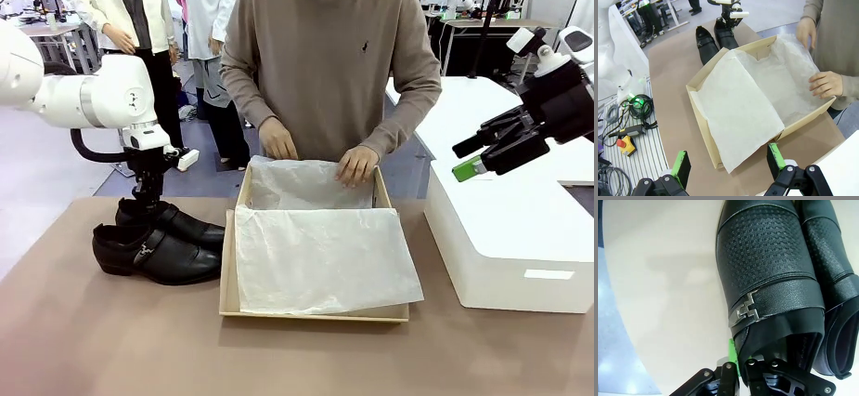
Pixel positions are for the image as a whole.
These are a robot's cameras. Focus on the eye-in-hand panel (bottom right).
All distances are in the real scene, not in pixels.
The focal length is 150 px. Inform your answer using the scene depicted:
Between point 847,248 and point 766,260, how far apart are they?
0.696 feet

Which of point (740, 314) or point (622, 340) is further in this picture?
point (622, 340)

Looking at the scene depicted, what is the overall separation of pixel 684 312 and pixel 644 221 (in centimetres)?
12.0

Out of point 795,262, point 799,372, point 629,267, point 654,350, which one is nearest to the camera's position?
point 799,372

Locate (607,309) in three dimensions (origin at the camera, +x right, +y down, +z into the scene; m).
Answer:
(-1.027, 0.033, 0.913)

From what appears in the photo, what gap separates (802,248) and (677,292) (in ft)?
0.453

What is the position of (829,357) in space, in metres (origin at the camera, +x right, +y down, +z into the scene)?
(0.115, 0.060, 0.139)

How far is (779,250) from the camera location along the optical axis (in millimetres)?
107

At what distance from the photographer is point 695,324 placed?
179 millimetres

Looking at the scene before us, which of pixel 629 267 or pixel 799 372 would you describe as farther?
pixel 629 267

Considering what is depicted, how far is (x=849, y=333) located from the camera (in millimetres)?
157

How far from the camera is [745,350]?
0.354 feet

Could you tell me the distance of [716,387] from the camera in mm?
94

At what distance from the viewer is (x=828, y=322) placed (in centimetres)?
13.4

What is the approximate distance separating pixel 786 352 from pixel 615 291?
0.208 meters

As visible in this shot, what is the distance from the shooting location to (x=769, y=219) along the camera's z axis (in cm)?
11.1

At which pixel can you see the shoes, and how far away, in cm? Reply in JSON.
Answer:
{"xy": [769, 261], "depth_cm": 10.6}

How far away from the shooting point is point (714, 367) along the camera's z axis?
0.205 m
